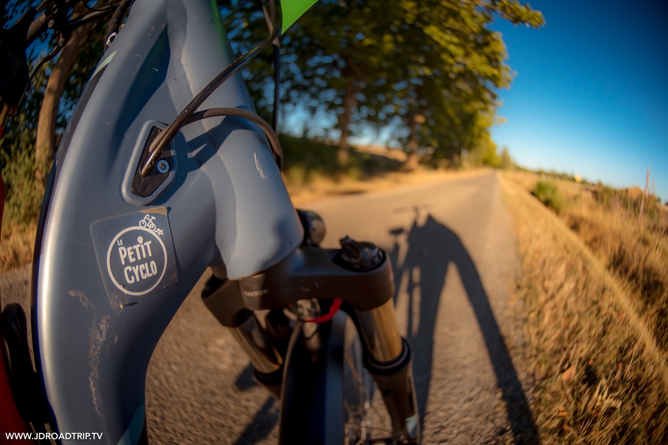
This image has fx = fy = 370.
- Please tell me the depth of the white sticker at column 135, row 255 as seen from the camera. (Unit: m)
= 0.222
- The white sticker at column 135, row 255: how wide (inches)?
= 1.9
